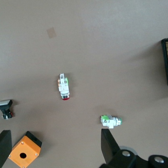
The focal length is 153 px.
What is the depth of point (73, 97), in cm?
51.3
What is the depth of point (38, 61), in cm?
49.1
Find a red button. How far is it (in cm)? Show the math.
Pixel: (64, 86)
Endpoints: (62, 73), (64, 99)
Apparent size = √((64 − 62)² + (99 − 73)²) = 26 px
Actual size ≈ 8.4 cm
Depth = focal length × actual size ÷ apparent size = 153 × 8.4 ÷ 26 = 49.4 cm
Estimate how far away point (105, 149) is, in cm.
13.3
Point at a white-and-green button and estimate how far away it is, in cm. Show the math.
Pixel: (110, 120)
Endpoints: (101, 121), (121, 121)
Apparent size = 121 − 101 = 20 px
Actual size ≈ 6.8 cm
Depth = focal length × actual size ÷ apparent size = 153 × 6.8 ÷ 20 = 52.0 cm
